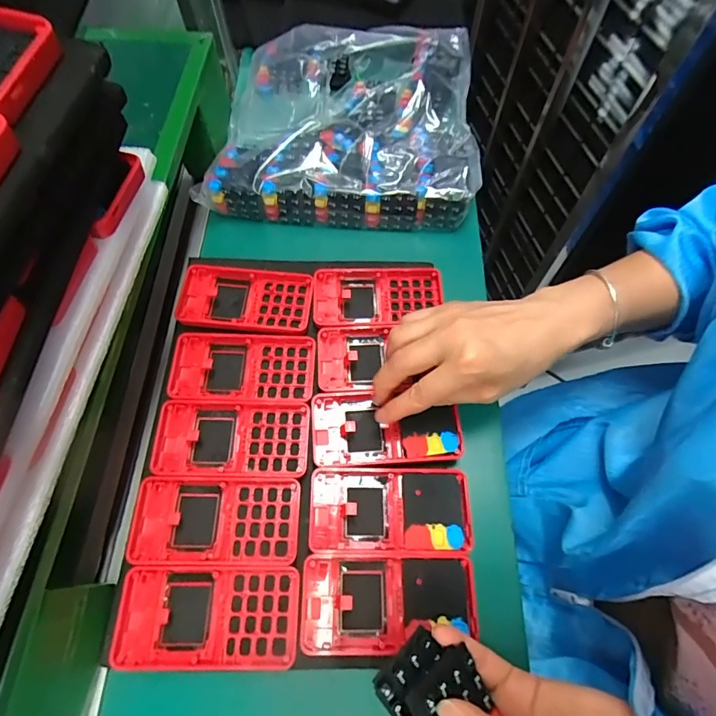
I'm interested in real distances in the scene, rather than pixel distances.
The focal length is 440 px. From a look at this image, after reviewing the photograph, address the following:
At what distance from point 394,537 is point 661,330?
302mm

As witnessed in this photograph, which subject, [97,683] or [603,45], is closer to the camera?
[97,683]

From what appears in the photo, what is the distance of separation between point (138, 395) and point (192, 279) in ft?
0.40

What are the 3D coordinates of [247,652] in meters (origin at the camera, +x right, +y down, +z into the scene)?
(-0.076, 0.204, 0.301)

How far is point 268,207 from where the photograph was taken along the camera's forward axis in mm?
463

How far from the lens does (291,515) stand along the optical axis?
1.104 feet

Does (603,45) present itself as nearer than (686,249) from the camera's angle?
No

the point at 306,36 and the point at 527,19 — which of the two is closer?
the point at 306,36

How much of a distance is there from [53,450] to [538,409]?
1.442 feet

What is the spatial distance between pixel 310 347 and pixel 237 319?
0.249 ft

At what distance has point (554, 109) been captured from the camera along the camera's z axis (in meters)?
0.68

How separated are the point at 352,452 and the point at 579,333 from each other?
19.8cm

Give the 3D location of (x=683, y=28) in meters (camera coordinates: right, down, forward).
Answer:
(0.330, -0.334, 0.442)

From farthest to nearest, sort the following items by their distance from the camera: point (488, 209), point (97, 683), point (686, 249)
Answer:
point (488, 209)
point (686, 249)
point (97, 683)

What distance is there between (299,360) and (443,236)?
0.22 meters

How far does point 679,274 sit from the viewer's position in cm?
35.1

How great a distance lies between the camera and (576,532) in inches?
12.52

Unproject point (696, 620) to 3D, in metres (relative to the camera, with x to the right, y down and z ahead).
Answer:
(0.179, 0.138, 0.230)

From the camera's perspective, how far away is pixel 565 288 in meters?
0.35

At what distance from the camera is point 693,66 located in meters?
0.44

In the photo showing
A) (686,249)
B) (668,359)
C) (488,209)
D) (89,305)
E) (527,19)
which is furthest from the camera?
(488,209)

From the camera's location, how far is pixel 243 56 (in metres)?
0.61

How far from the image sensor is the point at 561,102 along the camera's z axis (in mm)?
664
